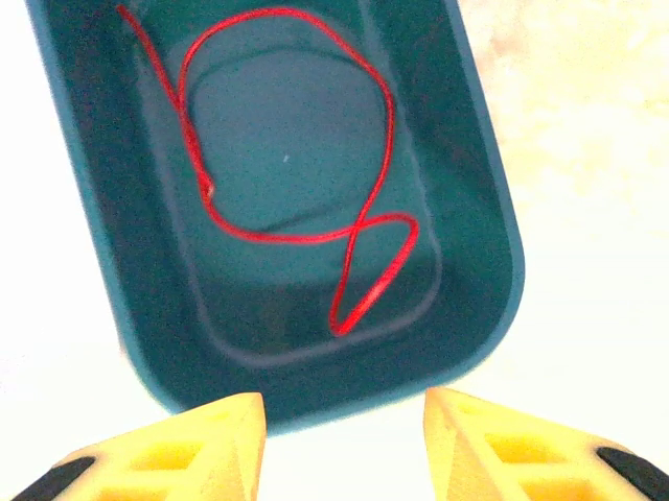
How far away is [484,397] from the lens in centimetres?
23.6

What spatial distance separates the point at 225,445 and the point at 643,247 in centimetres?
27.5

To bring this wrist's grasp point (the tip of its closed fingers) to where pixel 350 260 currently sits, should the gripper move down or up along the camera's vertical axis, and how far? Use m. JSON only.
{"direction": "up", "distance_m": 0.031}

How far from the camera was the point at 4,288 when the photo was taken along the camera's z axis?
0.208 m

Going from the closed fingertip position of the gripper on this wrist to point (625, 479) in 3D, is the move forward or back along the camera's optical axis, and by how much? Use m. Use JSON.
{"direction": "back", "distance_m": 0.036}

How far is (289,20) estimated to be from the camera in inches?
8.76

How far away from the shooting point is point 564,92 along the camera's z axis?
243 millimetres

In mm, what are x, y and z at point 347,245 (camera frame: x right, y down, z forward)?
(6, -3, 224)

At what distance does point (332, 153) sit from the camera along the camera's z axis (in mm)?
225

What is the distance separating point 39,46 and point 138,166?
0.202ft

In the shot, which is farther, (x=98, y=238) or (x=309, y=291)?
(x=309, y=291)

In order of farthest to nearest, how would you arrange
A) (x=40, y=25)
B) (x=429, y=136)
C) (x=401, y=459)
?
1. (x=401, y=459)
2. (x=429, y=136)
3. (x=40, y=25)

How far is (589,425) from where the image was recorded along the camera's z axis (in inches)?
9.53

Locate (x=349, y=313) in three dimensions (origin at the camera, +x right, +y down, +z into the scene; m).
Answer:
(0.007, 0.034, 0.224)

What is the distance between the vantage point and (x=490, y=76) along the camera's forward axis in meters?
0.238

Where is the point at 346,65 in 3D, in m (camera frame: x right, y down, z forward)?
(0.005, -0.104, 0.225)

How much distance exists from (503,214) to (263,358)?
0.459ft

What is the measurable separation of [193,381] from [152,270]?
5.4cm

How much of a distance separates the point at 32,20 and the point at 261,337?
6.58 inches

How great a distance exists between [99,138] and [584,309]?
0.272 m

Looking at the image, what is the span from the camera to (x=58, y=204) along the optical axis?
0.210 m

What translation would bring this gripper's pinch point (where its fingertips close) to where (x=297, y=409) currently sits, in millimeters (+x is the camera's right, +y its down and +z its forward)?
(-18, 30, 76)

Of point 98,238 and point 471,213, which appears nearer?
point 98,238

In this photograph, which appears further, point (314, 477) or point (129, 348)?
point (314, 477)

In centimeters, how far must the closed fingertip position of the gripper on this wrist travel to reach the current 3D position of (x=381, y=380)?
8.9

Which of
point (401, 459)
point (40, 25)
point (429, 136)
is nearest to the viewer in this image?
point (40, 25)

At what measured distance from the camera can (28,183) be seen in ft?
0.686
